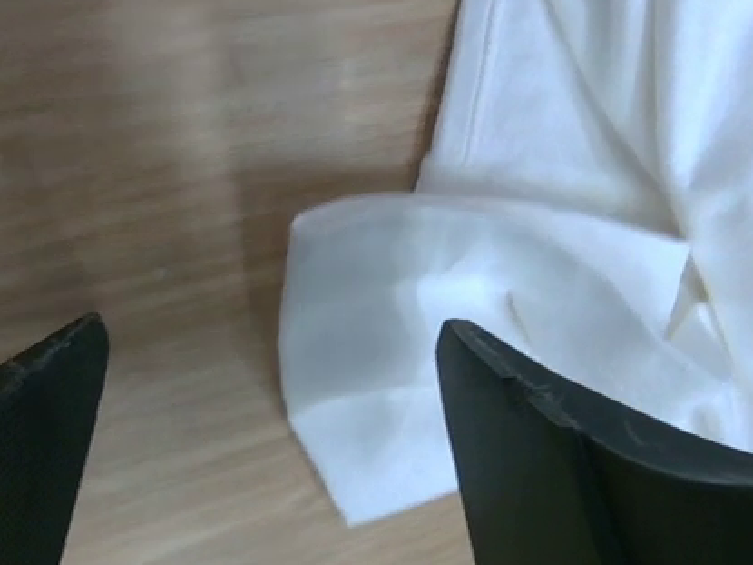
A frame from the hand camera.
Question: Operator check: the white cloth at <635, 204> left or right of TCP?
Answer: Right, judging by the image.

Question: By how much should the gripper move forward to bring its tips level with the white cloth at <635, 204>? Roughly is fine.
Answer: 4 cm ahead.

